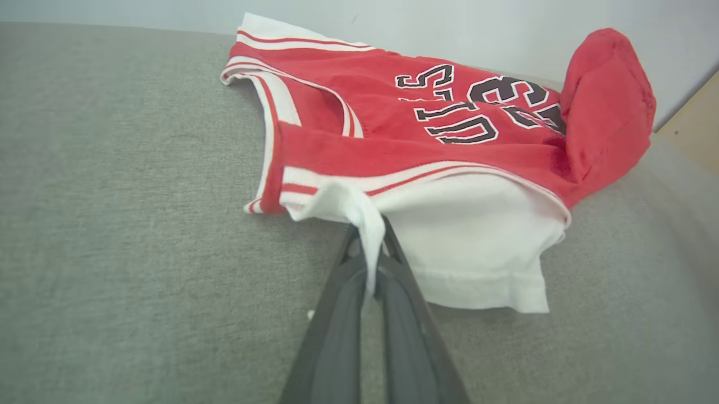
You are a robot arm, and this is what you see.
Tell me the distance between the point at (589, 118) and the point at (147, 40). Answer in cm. about 39.6 centimeters
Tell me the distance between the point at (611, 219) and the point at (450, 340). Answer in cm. about 18.5 centimeters
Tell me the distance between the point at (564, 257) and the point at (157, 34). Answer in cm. about 39.9 centimeters
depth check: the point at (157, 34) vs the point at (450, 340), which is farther the point at (157, 34)
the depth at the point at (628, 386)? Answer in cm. about 12.8 centimeters
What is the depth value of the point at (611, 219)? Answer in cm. about 20.8 centimeters
